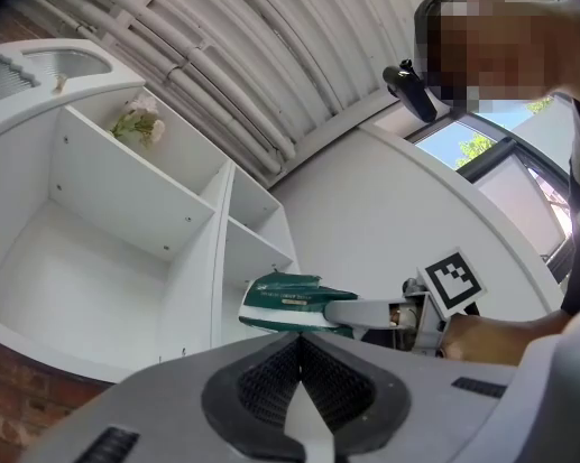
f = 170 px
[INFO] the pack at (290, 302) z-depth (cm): 21.1
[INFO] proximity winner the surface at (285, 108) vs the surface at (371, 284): surface at (371, 284)
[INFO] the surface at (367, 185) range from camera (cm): 102.7
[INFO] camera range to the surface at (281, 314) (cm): 20.8
